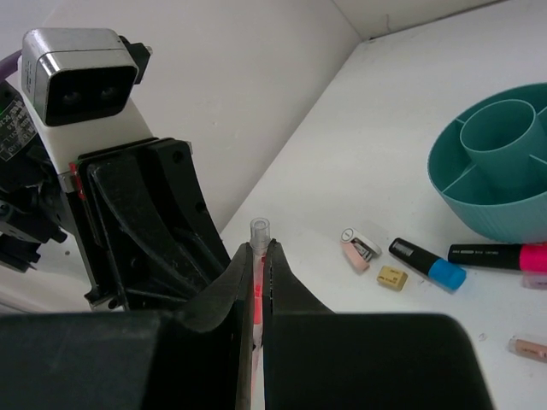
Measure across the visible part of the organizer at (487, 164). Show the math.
Real size: about 15.0 cm
Edge pixels: (487, 98), (487, 237)
Size in pixels = 237 - 98 = 139 px
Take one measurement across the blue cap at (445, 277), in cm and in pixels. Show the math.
Real size: about 2.6 cm
Edge pixels: (442, 285), (452, 264)
Size in pixels = sqrt((452 - 442)^2 + (285 - 264)^2) = 23 px
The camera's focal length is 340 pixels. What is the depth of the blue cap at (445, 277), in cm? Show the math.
Distance from the camera = focal length * real size / size in pixels = 340 * 2.6 / 23 = 38.4 cm
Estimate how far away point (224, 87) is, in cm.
81.9
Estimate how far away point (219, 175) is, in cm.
85.7
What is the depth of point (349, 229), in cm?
49.9
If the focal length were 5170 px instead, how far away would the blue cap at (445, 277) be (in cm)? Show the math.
Distance from the camera = focal length * real size / size in pixels = 5170 * 2.6 / 23 = 584.4 cm
